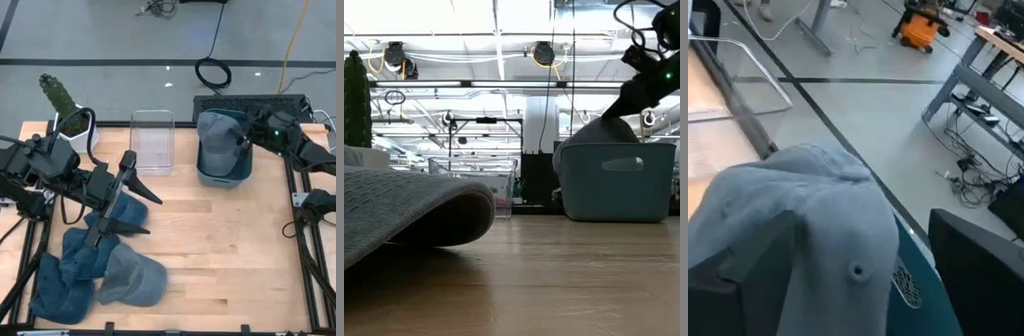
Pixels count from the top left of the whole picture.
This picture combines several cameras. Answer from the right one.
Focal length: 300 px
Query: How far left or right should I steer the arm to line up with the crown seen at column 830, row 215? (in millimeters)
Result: That's 11 mm left.
